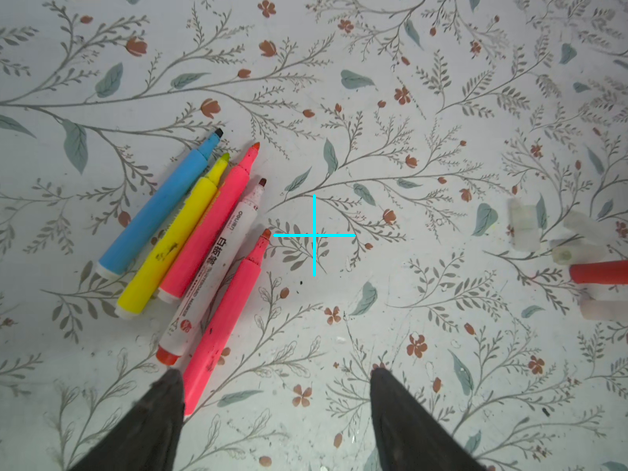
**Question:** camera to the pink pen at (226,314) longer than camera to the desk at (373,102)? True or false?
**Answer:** False

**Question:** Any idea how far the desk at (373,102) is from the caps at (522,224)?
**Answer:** 16.1 centimetres

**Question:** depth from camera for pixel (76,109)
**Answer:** 17.0 centimetres

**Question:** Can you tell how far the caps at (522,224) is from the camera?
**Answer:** 25.1 centimetres

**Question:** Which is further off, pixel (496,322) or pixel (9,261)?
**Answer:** Pixel (496,322)

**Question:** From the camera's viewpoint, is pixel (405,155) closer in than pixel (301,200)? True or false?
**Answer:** False

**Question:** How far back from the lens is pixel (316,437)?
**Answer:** 17.9 centimetres

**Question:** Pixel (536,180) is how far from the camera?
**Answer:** 27.6 centimetres

